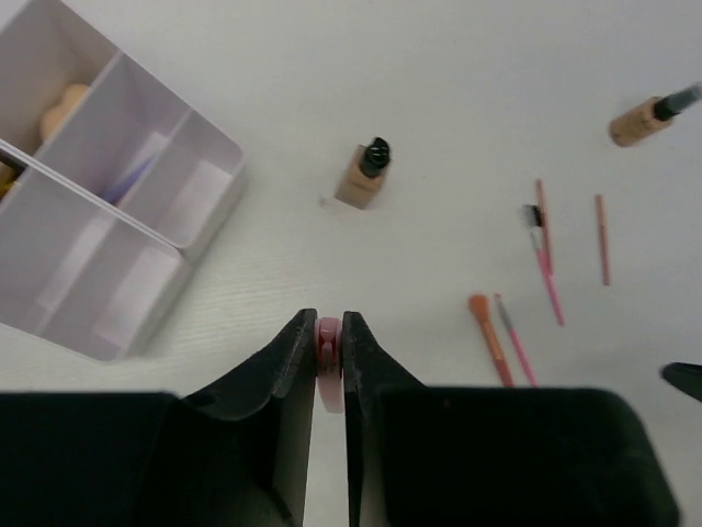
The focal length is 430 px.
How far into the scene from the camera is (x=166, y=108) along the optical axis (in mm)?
333

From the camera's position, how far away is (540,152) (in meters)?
0.476

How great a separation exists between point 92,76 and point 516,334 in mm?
444

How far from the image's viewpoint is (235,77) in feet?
1.363

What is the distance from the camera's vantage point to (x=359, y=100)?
1.441ft

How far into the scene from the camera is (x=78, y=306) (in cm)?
30.4

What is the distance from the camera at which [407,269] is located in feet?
1.393

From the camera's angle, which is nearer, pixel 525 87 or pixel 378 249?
pixel 378 249

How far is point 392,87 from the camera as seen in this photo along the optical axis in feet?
1.473

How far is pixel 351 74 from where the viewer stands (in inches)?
17.38

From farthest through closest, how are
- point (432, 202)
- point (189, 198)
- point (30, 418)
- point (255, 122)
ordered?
1. point (432, 202)
2. point (255, 122)
3. point (189, 198)
4. point (30, 418)

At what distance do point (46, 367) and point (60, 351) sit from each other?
1.6cm

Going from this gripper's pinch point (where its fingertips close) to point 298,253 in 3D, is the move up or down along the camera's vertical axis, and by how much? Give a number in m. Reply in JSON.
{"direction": "up", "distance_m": 0.033}

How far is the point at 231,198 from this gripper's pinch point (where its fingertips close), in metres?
0.255

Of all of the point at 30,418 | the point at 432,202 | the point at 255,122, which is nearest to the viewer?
the point at 30,418

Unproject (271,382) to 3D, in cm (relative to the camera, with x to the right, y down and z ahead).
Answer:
(-1.5, 2.2, 8.4)

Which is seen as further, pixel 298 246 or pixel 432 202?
pixel 432 202

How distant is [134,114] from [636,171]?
0.537 meters

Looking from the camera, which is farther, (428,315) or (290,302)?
(428,315)

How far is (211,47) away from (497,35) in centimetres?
31.7

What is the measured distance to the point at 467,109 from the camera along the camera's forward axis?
1.523 feet

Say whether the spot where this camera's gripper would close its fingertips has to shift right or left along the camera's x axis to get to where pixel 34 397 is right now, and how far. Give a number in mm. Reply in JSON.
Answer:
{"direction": "left", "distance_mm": 19}

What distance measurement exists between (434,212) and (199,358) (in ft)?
0.873

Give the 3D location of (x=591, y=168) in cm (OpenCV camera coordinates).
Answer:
(28.1, -11.6, 48.7)

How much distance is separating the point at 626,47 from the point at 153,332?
0.626 metres

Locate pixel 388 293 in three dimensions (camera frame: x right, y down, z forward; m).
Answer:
(0.041, 0.023, 0.417)

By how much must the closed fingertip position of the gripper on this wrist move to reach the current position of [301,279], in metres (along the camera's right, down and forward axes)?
(-0.037, -0.008, 0.252)
